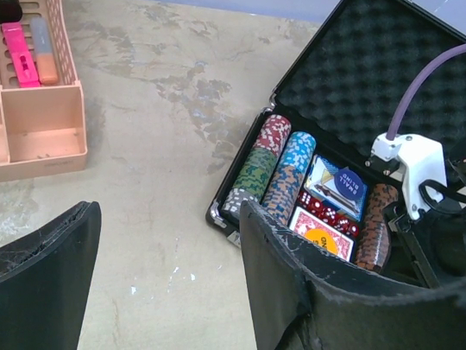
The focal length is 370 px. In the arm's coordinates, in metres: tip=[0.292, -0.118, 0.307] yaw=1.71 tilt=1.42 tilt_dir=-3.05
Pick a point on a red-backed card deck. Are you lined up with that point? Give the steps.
Red-backed card deck: pixel (318, 229)
Where the gripper would land if lowered vertically: (98, 319)
Gap right in the image: about 0.264 m
Gap up in the image: about 0.114 m
Image right, in the arm's axes = (cos(yaw), sin(yaw)) = (cos(1.71), sin(1.71)) = (-0.139, 0.990)
Image up, in the arm's axes = (-sin(yaw), cos(yaw)) = (-0.990, -0.139)
Move = gap right * image right + gap up * image up = 0.264 * (-0.139, 0.990) + 0.114 * (-0.990, -0.139) = (-0.150, 0.246) m
Target = tip + move = (0.292, -0.118) + (-0.150, 0.246) = (0.142, 0.128) m
Distance to move = sqrt((-0.150)^2 + 0.246^2) = 0.288 m
Lined up (within 0.02 m)? 0.288 >= 0.02, so no
